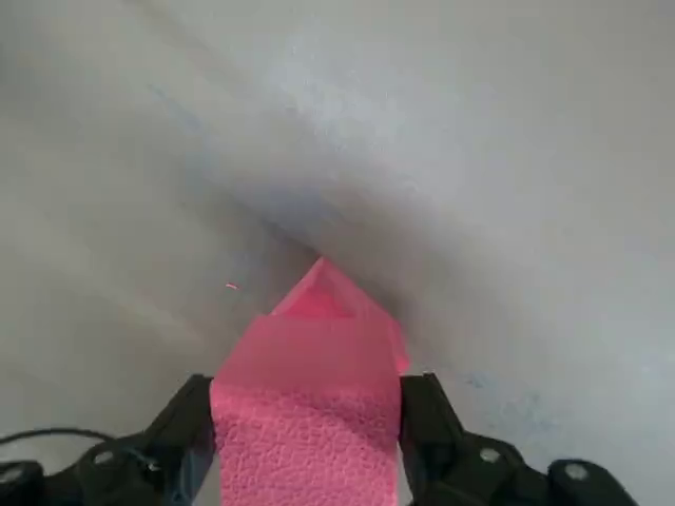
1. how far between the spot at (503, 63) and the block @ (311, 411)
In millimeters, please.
203 mm
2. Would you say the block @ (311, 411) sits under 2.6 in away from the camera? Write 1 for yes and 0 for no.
0
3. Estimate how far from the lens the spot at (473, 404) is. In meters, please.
0.259 m
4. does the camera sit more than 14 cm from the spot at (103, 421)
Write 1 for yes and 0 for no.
1
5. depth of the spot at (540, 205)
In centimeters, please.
23.3 cm
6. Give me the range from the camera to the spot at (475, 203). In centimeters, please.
23.4 cm
